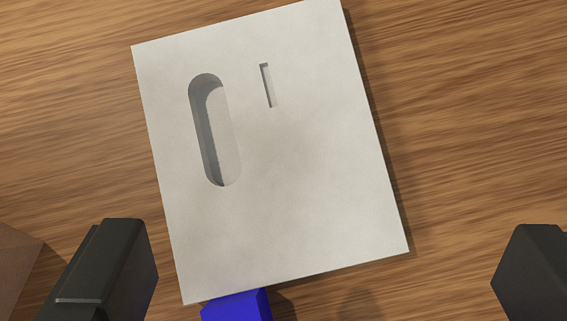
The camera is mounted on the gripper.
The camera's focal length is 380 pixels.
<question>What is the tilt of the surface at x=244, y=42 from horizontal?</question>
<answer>about 0 degrees</answer>
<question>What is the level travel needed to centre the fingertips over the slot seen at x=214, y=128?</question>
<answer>about 8 centimetres</answer>
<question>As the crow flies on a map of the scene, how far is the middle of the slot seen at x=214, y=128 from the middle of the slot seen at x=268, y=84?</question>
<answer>about 4 centimetres</answer>
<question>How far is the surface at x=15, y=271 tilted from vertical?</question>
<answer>about 0 degrees</answer>
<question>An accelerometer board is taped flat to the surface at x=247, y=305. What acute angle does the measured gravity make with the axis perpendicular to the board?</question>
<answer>about 0 degrees</answer>
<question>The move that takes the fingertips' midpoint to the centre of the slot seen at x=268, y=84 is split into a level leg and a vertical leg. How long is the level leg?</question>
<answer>about 9 centimetres</answer>
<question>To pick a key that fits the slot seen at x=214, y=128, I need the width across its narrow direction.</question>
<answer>about 2 centimetres</answer>
